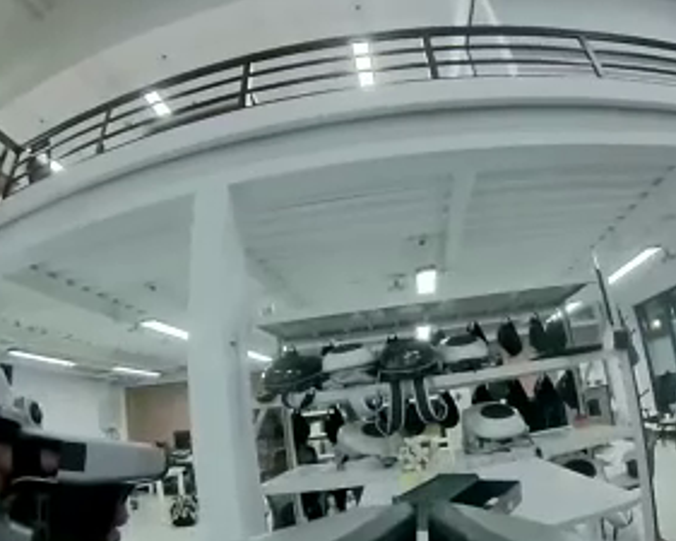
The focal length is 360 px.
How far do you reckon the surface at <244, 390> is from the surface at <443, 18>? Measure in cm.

Approximately 455.0 cm.

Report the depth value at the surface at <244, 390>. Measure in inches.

71.1 in or so.

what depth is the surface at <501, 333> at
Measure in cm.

Around 216.8 cm.

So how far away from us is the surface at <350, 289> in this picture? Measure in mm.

Maybe 4385 mm.

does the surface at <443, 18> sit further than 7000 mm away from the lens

No

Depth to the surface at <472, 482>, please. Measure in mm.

826 mm from the camera.

